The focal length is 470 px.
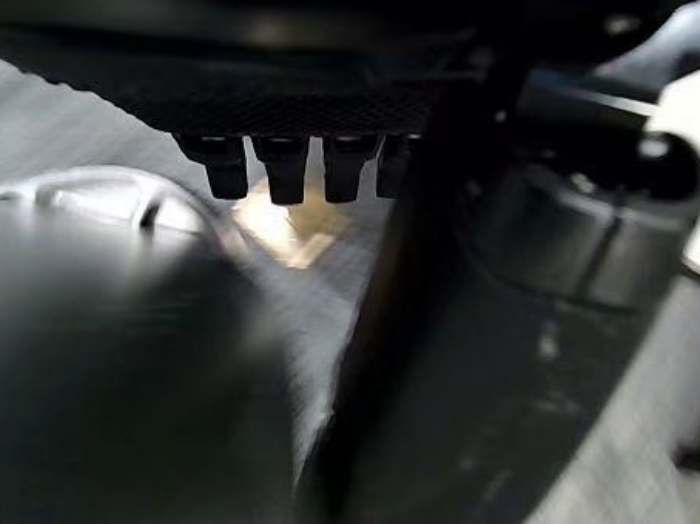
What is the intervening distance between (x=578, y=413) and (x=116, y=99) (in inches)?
3.02

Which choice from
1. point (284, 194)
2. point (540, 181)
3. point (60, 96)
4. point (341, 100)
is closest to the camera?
point (540, 181)

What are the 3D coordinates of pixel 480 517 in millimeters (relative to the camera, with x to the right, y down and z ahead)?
(18, 35, 65)

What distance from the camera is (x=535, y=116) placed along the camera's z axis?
51mm

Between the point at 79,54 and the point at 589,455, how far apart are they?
0.841 m

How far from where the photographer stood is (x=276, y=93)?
0.069 m

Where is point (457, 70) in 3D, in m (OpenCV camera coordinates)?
(0.013, -0.023, 0.057)

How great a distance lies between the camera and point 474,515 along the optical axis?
0.065 metres

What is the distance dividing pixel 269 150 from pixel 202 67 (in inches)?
2.89

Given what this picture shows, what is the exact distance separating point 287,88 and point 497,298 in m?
0.039

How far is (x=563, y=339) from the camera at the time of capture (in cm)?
5.0

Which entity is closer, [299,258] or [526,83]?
[526,83]

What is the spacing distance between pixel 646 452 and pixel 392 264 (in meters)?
0.893

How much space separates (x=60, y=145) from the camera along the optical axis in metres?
0.516

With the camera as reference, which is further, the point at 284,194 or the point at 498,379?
the point at 284,194

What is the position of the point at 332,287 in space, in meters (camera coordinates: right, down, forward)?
(-0.023, 0.034, 0.604)

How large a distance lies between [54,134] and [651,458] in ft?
3.153

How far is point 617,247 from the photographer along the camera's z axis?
4.5cm

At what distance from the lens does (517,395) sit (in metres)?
0.053

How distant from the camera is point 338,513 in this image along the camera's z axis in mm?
69

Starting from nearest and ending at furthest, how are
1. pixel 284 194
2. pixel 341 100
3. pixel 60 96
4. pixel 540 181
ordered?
pixel 540 181, pixel 341 100, pixel 284 194, pixel 60 96

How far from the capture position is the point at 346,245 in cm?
61.5

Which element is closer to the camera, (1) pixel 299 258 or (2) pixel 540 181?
(2) pixel 540 181
